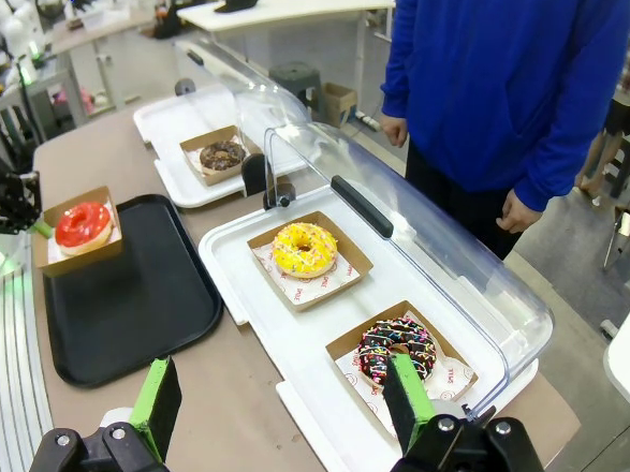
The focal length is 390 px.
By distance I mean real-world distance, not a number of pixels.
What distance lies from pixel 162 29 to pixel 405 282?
9.264 feet

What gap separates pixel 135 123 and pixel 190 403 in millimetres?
762

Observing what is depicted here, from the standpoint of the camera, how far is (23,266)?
0.717 metres

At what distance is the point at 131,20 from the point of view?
6.296ft

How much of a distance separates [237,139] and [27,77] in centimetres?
132.1

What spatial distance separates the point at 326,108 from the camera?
9.042ft

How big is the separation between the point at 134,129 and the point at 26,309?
51.1cm

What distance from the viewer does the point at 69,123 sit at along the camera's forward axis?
206.3cm

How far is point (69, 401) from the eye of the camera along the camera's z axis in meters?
0.406

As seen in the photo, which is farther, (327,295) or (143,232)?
(143,232)

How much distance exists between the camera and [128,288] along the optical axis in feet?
1.785

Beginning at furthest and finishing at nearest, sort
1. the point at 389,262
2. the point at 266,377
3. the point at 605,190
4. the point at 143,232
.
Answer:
the point at 605,190, the point at 143,232, the point at 389,262, the point at 266,377

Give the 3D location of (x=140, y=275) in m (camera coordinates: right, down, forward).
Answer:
(-0.272, 0.060, 0.562)

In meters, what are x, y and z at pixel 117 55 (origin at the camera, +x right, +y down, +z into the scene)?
(-1.518, -1.409, 2.514)

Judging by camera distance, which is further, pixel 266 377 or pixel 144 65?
pixel 144 65

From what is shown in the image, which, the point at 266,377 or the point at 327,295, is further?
the point at 327,295

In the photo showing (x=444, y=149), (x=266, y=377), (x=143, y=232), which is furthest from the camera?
(x=444, y=149)

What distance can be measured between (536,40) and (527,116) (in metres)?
0.132

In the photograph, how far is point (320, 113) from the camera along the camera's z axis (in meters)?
2.804

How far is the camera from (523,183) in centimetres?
63.3

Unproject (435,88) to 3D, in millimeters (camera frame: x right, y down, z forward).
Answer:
(231, -283, 687)

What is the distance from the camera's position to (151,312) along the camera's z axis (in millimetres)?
513

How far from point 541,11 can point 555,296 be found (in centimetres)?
146.5
